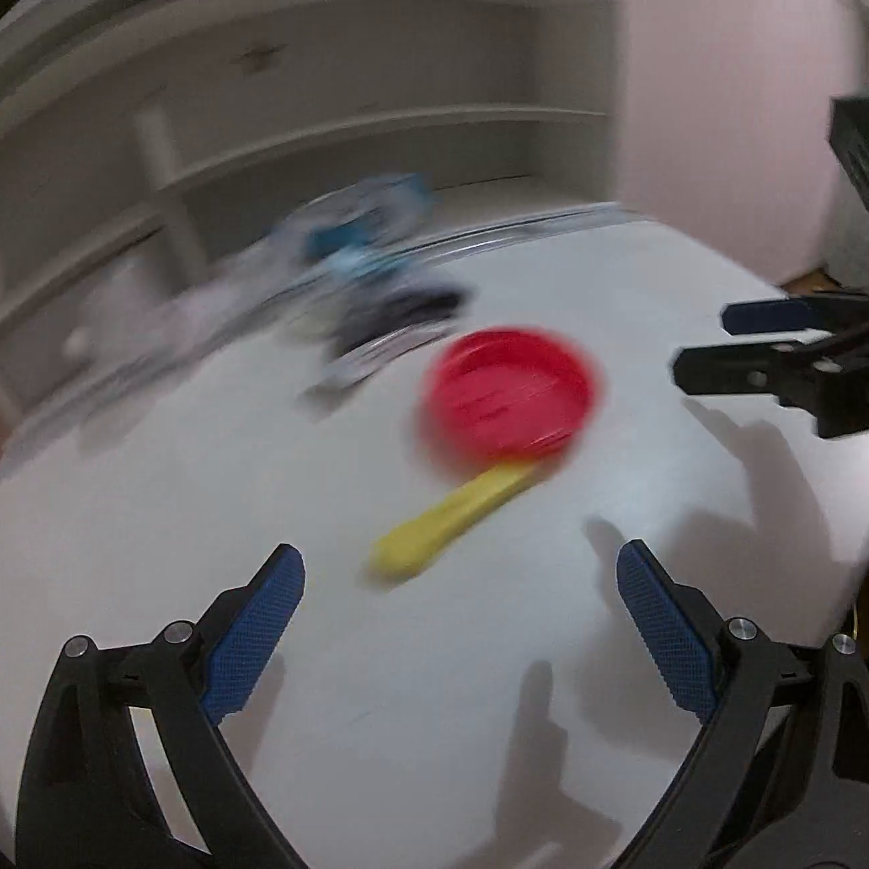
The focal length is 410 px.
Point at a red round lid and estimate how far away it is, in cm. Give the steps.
Position in the image: (508, 394)
Edges: (426, 395), (595, 395)
Span in the image = 595 - 426 = 169 px
Physical span ~ 8.1 cm
Depth = focal length * physical span / span in the image = 410 * 8.1 / 169 = 19.7 cm
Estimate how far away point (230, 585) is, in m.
0.15
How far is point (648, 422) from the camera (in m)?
0.21
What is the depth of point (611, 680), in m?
0.12
